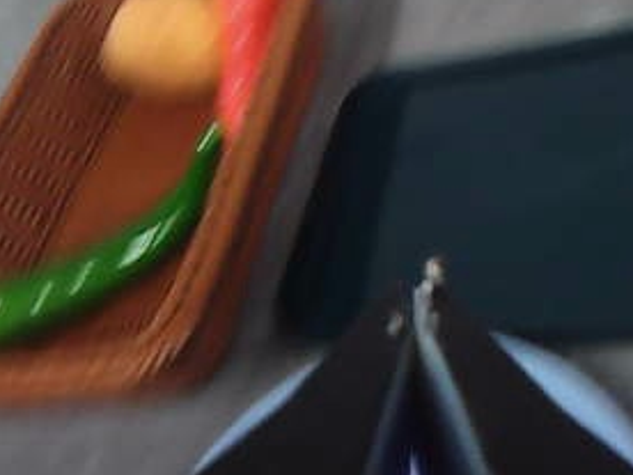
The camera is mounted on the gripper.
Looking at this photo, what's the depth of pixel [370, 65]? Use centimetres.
I'd estimate 54.5 centimetres.
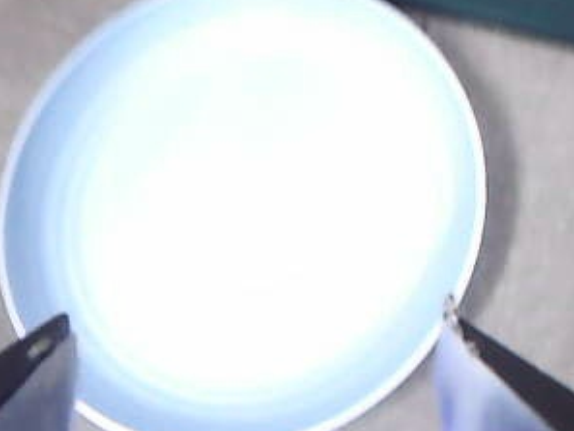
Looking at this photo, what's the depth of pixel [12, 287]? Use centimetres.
I'd estimate 36.2 centimetres.
